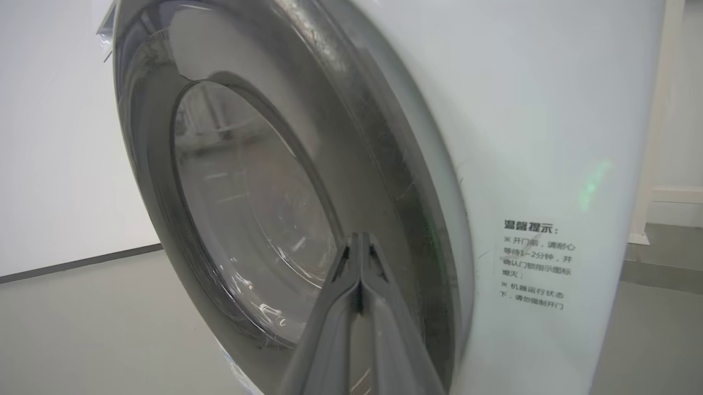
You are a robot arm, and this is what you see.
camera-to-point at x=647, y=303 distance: 0.614 m
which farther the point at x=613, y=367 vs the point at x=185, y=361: the point at x=185, y=361
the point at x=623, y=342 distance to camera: 0.553 m
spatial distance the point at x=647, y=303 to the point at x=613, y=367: 0.233 m
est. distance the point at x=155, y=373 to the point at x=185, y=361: 0.073 m
